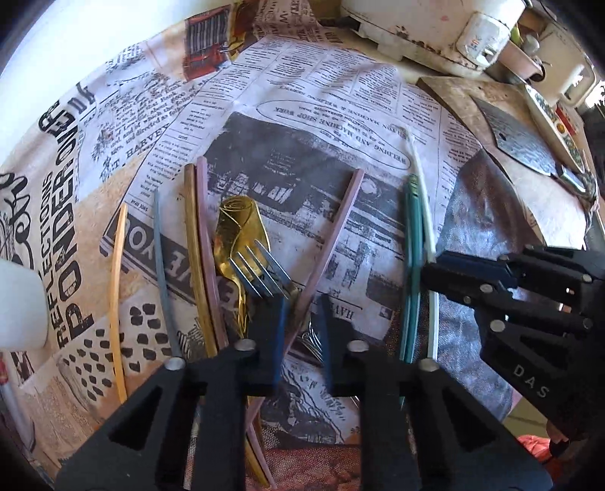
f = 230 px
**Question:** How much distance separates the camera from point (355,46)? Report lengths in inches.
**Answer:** 8.5

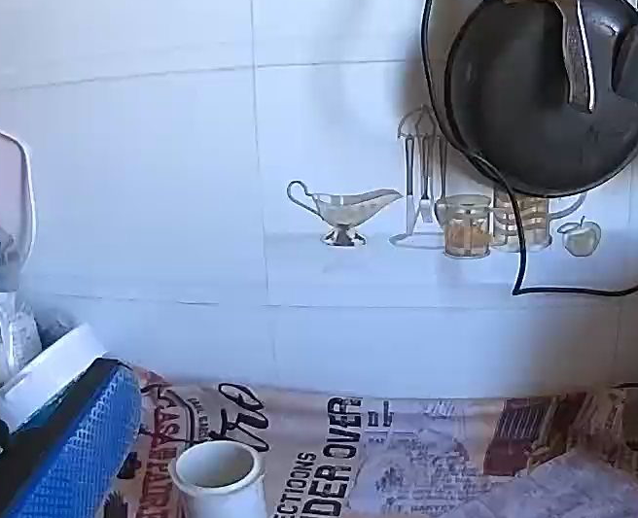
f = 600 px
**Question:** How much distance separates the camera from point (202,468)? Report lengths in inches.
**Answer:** 23.4

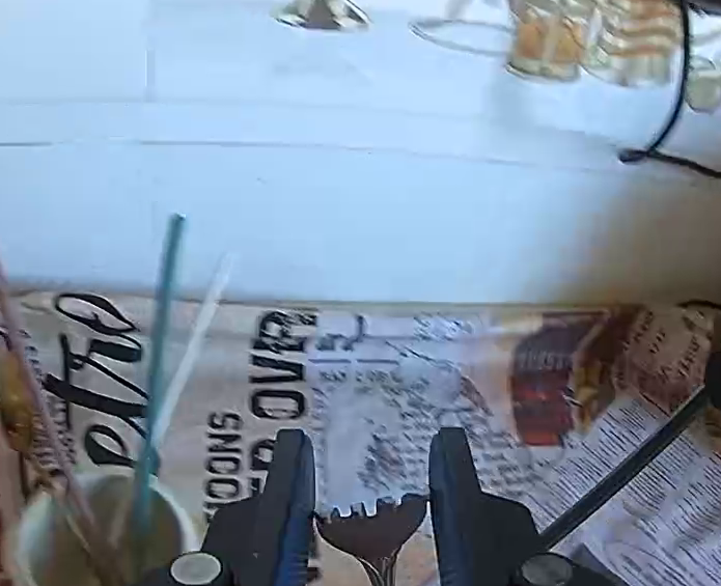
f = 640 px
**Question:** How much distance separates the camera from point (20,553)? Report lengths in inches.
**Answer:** 9.7

